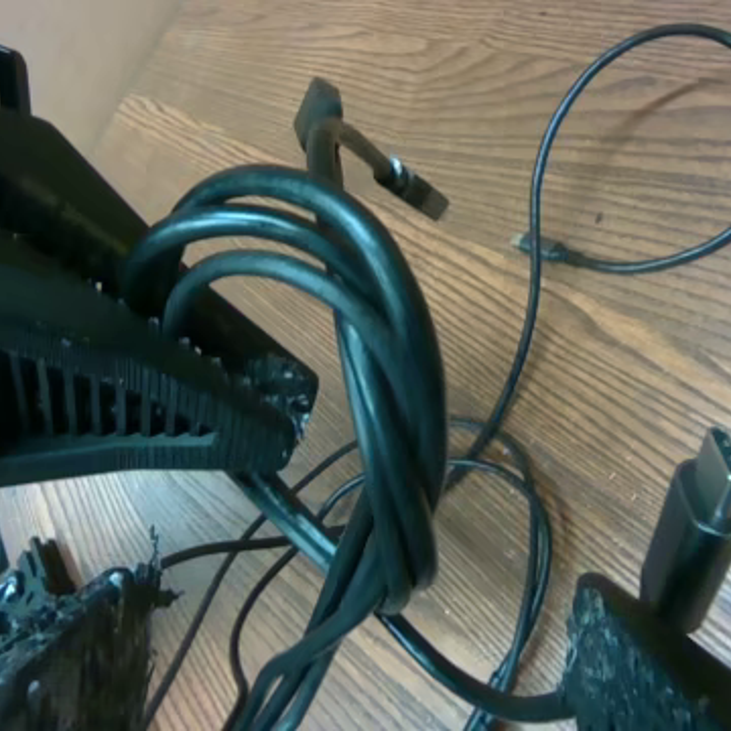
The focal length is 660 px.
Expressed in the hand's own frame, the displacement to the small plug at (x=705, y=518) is 4 centimetres right, 2 centimetres up and 1 centimetre back.
